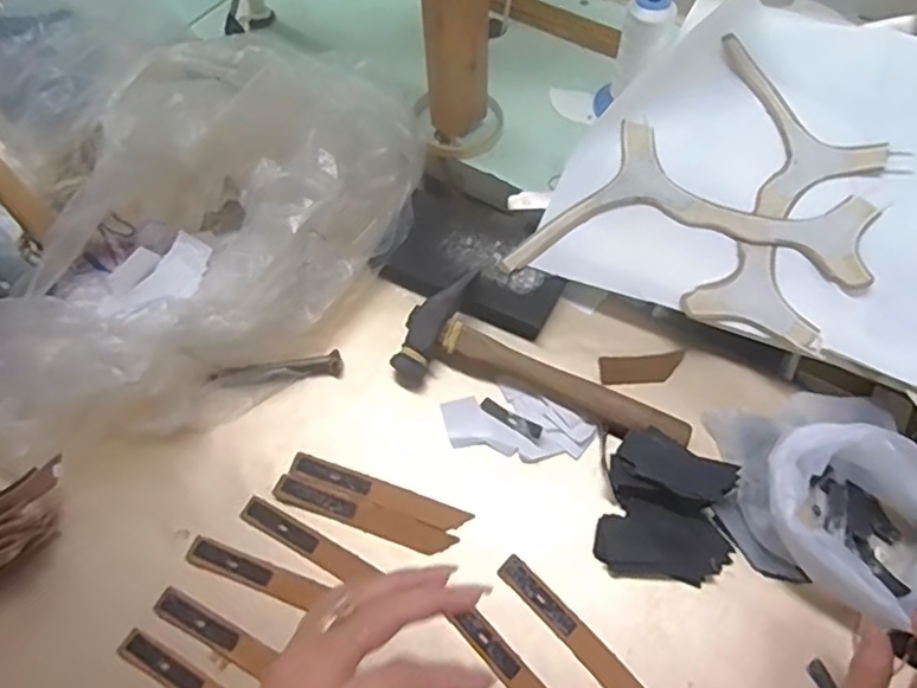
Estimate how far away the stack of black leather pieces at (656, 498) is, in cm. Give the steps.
Opposite edges: (654, 429), (654, 579)
Actual size ≈ 9.8 cm
Size in pixels = 579 - 429 = 150 px
Focal length ≈ 690 px
Depth = focal length * actual size / size in pixels = 690 * 9.8 / 150 = 45.1 cm
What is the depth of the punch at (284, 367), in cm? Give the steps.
Opposite edges: (212, 373), (343, 362)
Actual size ≈ 9.9 cm
Size in pixels = sqrt((343 - 212)^2 + (373 - 362)^2) = 131 px
Depth = focal length * actual size / size in pixels = 690 * 9.9 / 131 = 52.1 cm
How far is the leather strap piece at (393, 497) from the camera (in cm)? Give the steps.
Opposite edges: (293, 460), (464, 524)
Actual size ≈ 12.5 cm
Size in pixels = sqrt((464 - 293)^2 + (524 - 460)^2) = 183 px
Depth = focal length * actual size / size in pixels = 690 * 12.5 / 183 = 47.1 cm
